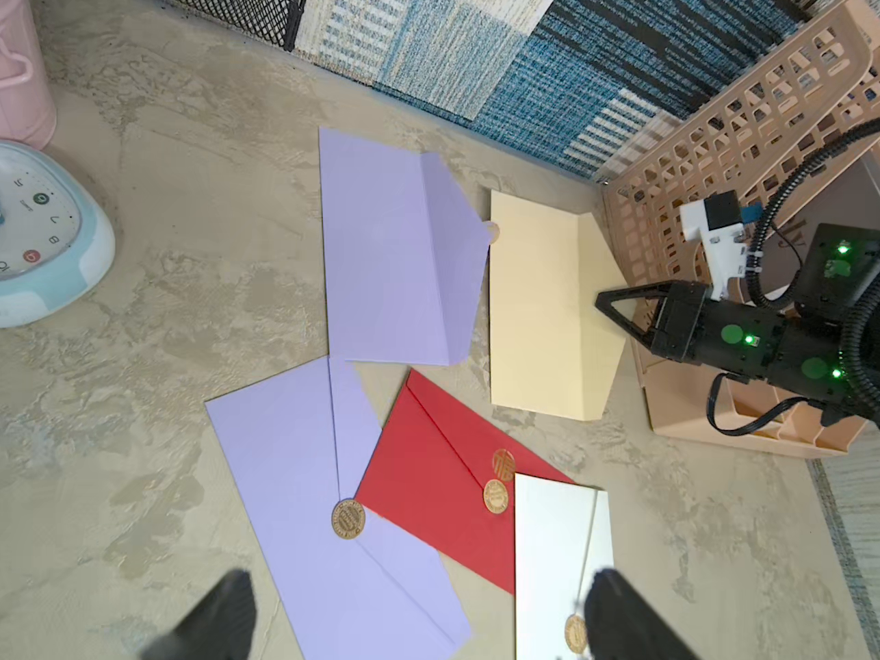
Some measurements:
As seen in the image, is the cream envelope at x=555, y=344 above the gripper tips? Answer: Yes.
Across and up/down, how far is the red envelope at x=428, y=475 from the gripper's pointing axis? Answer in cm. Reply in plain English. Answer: The alignment correction needed for the red envelope at x=428, y=475 in the end effector's frame is 0.1 cm to the right and 16.8 cm down.
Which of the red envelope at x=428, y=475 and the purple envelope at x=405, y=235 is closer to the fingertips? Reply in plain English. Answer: The red envelope.
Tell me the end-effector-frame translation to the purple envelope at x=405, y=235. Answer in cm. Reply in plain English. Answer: It's 2.1 cm to the left, 3.3 cm down and 36.2 cm forward in the gripper's frame.
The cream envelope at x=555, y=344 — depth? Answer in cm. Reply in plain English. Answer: That's 47.8 cm.
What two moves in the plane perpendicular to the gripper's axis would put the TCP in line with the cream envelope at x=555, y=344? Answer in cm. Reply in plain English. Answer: The in-plane displacement from the gripper axis to the cream envelope at x=555, y=344 amounts to 13.4 cm to the right and 14.0 cm down.
